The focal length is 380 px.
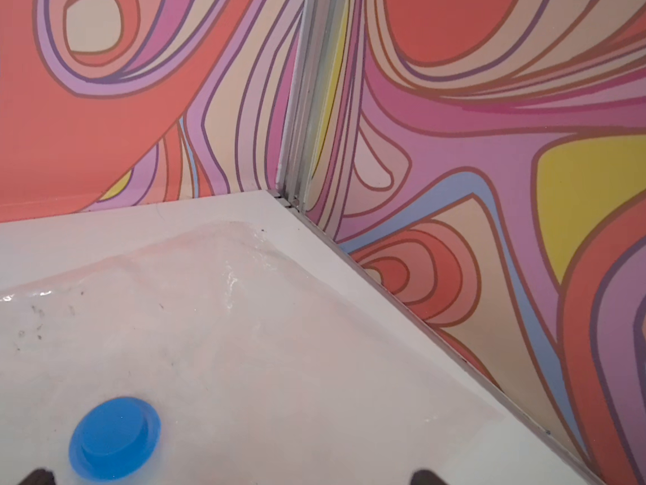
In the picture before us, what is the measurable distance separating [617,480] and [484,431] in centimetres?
9.2

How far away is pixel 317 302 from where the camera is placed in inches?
14.63

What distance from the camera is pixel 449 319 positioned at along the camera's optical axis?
390 mm

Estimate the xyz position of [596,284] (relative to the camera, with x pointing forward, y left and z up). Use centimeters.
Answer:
(29.9, -17.3, -2.8)

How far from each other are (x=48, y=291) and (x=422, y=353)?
0.330 m

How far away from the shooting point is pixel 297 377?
286mm

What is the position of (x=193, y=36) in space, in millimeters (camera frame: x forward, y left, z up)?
(434, 151, 221)

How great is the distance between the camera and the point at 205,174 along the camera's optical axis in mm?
515

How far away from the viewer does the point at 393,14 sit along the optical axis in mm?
402

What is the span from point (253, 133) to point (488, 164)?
1.003 feet

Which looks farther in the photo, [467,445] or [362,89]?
[362,89]

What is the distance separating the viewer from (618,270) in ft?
0.950

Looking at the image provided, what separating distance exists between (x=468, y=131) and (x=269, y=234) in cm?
21.8

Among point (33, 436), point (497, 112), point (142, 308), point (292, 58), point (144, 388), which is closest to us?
point (33, 436)

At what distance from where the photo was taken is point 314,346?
1.046ft

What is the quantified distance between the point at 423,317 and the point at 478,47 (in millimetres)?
223

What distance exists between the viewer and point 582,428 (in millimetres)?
316

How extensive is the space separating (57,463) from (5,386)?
0.072 meters

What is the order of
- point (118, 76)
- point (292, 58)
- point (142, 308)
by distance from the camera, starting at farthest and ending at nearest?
1. point (292, 58)
2. point (118, 76)
3. point (142, 308)

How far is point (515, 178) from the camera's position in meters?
0.331

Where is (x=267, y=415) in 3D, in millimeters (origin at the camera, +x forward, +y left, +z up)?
(250, 38, -111)

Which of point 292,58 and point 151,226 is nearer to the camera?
point 151,226
